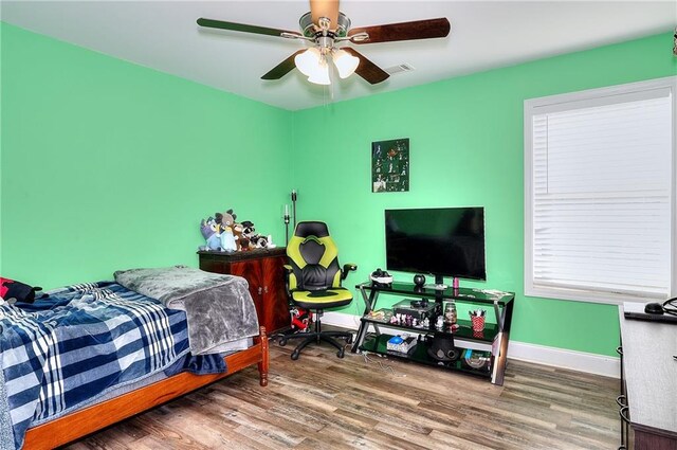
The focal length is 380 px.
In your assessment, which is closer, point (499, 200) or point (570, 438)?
point (570, 438)

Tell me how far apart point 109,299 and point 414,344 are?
2510 mm

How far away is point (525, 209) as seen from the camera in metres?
3.29

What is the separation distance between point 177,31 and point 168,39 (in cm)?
17

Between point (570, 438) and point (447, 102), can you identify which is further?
point (447, 102)

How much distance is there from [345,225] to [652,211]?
276 cm

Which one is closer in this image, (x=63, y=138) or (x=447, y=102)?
(x=63, y=138)

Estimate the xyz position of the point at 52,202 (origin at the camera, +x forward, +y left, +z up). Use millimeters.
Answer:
(2771, 2090, 162)

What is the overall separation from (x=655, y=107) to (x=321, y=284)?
3161mm

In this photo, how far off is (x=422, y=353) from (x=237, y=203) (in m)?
2.43

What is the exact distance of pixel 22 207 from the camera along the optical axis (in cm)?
263

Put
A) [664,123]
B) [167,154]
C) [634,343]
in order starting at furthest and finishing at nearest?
[167,154] > [664,123] > [634,343]

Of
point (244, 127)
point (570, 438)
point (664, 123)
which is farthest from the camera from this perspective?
point (244, 127)

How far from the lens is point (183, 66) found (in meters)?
3.31

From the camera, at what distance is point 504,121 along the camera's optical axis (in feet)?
11.1

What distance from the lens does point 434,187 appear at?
3.75 m

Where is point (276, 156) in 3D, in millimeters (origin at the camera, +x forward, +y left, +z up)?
(4609, 752, 835)

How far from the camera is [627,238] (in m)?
2.93

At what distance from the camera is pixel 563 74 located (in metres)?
3.12

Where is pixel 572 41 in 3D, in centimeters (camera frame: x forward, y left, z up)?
(286, -177, 138)

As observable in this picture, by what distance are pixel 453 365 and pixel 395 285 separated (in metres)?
0.89

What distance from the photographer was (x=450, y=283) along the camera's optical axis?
363 cm

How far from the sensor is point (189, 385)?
2.46 m
